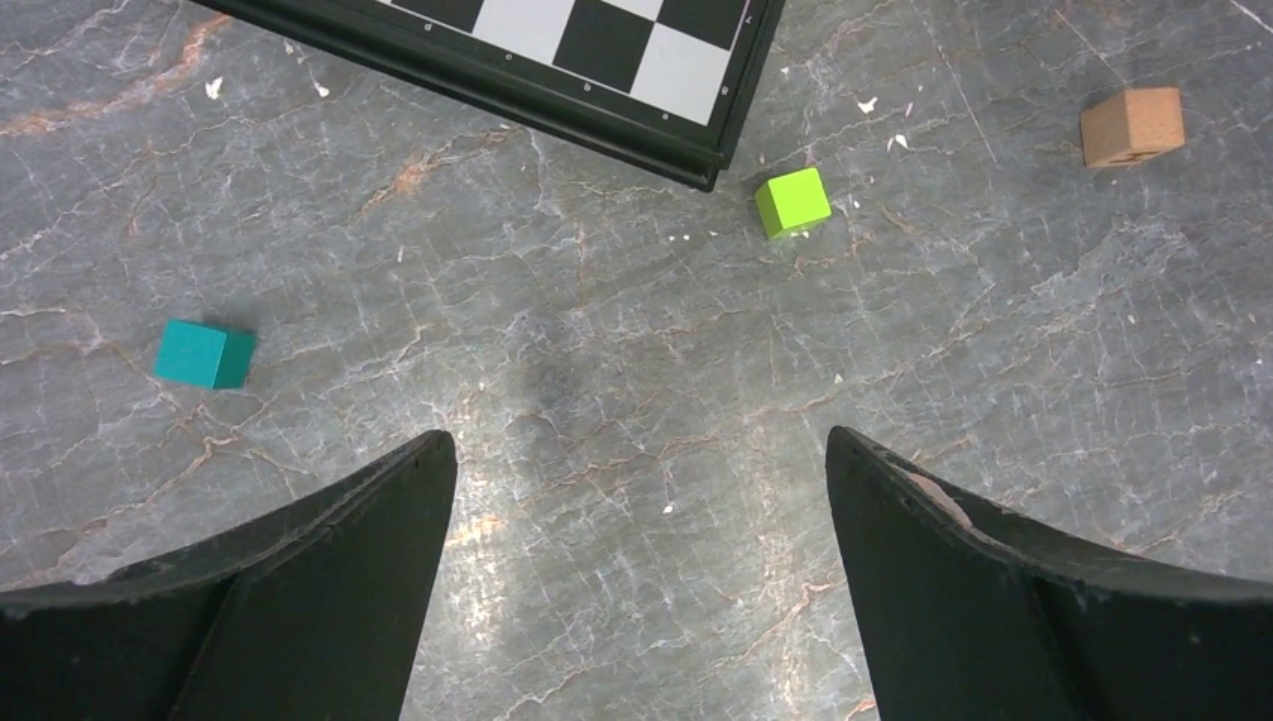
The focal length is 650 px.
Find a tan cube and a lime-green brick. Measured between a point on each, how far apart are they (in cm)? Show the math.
Tan cube: at (1134, 126), depth ≈ 31.6 cm
Lime-green brick: at (793, 203), depth ≈ 30.1 cm
Gap in the image plane ≈ 17.7 cm
Depth gap = 31.6 − 30.1 = 1.5 cm
Distance = √(gap in the image plane² + depth gap²) = √(17.7² + 1.5²) = 17.8 cm
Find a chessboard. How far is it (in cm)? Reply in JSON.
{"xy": [620, 74], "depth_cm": 27.9}
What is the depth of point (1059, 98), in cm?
34.4
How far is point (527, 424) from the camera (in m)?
0.31
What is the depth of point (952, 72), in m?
0.34
